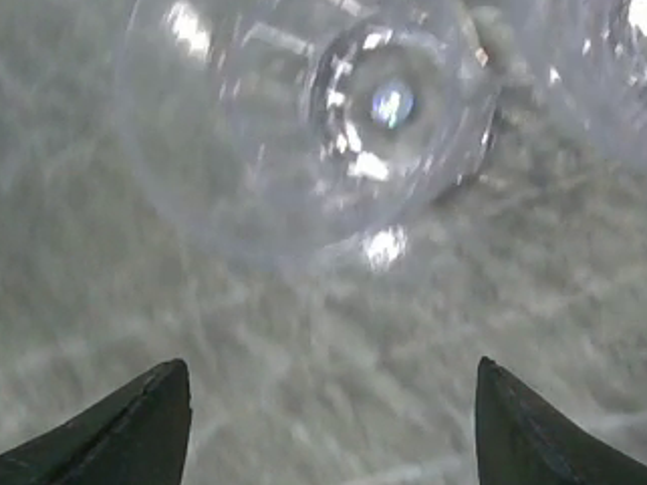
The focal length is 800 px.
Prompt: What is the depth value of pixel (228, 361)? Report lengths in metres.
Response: 0.290

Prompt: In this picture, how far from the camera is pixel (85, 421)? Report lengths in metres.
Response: 0.110

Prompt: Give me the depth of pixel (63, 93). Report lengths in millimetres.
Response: 308

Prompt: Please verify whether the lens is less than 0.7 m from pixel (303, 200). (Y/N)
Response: Y

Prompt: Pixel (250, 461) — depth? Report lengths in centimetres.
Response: 29.0

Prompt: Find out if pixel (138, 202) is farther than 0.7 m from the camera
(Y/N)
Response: N

